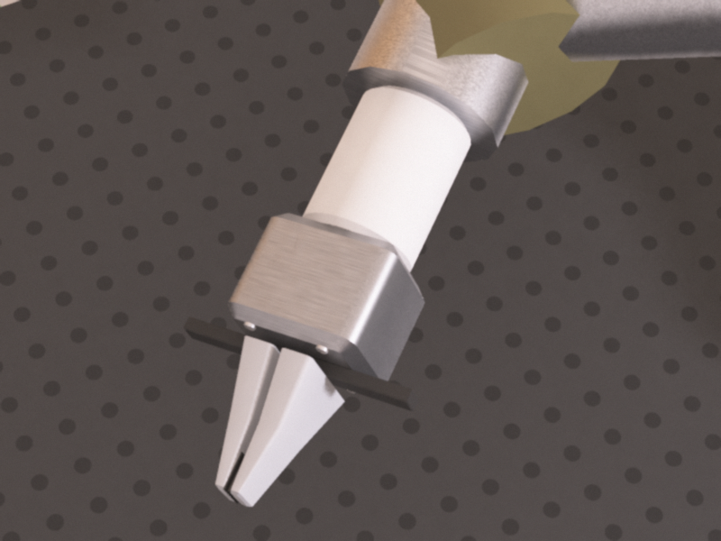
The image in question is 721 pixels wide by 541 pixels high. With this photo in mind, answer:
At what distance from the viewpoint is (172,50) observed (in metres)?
1.038

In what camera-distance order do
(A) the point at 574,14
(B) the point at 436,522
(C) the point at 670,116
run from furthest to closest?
(C) the point at 670,116 > (B) the point at 436,522 > (A) the point at 574,14

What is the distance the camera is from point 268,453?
78.9cm

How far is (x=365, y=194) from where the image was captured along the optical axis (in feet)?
2.665

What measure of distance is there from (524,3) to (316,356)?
0.547ft

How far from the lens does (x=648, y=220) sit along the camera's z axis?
0.998 metres

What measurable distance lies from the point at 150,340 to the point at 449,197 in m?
0.167

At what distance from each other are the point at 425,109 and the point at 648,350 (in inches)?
8.17

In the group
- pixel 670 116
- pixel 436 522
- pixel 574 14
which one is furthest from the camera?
pixel 670 116

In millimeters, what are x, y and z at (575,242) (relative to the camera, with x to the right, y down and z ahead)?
(107, -14, 991)

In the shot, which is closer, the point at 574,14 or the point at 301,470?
the point at 574,14

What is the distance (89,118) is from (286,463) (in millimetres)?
286

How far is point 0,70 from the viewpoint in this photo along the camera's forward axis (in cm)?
103.1

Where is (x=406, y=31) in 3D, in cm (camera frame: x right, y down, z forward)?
(1.9, -9.9, 83.0)

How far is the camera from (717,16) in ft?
2.605

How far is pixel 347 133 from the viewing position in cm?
83.5

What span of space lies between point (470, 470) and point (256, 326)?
0.576ft

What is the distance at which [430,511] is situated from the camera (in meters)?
0.926

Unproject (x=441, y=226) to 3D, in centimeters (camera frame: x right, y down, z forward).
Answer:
(4.0, -2.2, 99.4)

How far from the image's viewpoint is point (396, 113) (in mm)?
825

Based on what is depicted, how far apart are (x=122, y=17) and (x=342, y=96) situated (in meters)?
0.125

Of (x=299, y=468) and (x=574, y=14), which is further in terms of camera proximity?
(x=299, y=468)

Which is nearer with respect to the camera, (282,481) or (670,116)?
(282,481)
